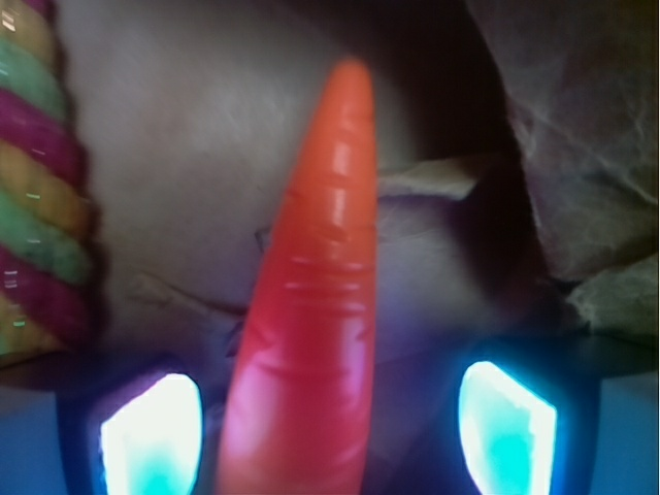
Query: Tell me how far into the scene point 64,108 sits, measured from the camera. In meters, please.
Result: 0.063 m
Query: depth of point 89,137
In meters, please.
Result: 0.067 m
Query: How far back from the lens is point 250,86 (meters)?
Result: 0.072 m
